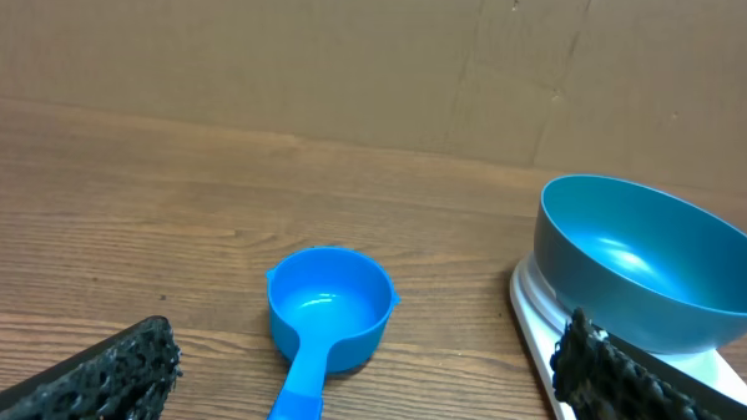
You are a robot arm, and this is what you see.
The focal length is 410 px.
Q1. teleop check: sideways distance from claw to the white scale at (541, 314)? Round it. Reply in plain English.
A1. The off-center distance of the white scale at (541, 314) from the gripper centerline is 13 cm to the right.

Q2. how far left or right do the fingers have to go to be in line with the small blue scoop at (333, 299)
Round it. Reply in plain English.
A2. The left/right displacement of the small blue scoop at (333, 299) relative to the tool tip is 3 cm to the left.

Q3. Is the blue bowl at (664, 272) positioned to the left or right of the gripper in this frame? Reply in plain English.
A3. With respect to the fingers, the blue bowl at (664, 272) is located on the right.

Q4. The blue bowl at (664, 272): how far in front of the fingers, along the direction the hand points? Round it. Reply in plain English.
A4. Ignoring sideways offset, the blue bowl at (664, 272) is ahead of the fingertips along the tool axis by 22 cm.

Q5. Along the approach vector, what's the offset from the TCP to the white scale at (541, 314)? Round it. Reply in plain English.
A5. Ignoring sideways offset, the white scale at (541, 314) is ahead of the fingertips along the tool axis by 17 cm.

